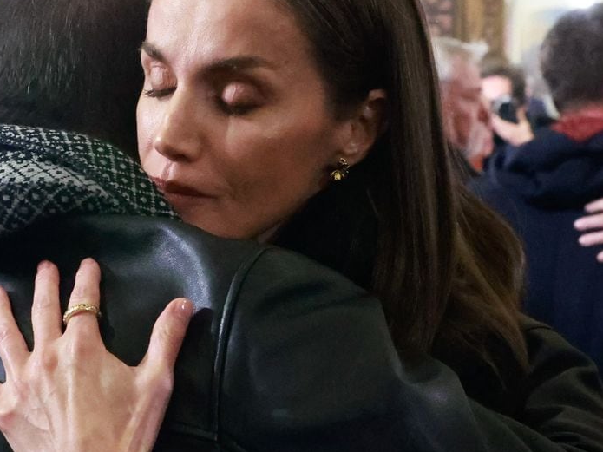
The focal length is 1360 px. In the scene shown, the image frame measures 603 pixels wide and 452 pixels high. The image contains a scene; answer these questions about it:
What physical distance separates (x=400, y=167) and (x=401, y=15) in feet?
0.51

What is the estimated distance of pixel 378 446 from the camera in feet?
3.35

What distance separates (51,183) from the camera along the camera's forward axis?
111 centimetres

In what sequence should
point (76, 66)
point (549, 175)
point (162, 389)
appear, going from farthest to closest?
point (549, 175), point (76, 66), point (162, 389)

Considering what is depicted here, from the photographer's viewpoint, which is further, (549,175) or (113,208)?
(549,175)

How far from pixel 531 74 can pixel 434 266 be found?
1418cm

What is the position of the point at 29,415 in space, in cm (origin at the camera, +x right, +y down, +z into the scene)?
(-21, 15, 104)

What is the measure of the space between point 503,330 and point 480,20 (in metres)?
13.7

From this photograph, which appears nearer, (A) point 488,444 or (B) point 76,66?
(A) point 488,444

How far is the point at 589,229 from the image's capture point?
3.17m

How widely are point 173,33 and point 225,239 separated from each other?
0.30 m

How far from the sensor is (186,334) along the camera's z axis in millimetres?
1047

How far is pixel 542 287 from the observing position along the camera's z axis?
3233 millimetres

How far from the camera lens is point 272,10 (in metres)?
1.32

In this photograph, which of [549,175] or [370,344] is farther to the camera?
[549,175]

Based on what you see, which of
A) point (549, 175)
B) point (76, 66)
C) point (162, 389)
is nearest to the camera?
point (162, 389)

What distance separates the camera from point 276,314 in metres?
1.04

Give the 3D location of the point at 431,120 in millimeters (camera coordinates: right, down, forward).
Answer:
(136, -111, 1434)

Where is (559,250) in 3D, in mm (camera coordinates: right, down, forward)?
(597, 56, 3204)

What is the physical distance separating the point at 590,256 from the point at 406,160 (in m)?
1.85

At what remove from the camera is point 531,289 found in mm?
3207

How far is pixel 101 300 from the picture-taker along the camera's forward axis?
1095 millimetres

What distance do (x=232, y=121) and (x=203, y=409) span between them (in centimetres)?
39
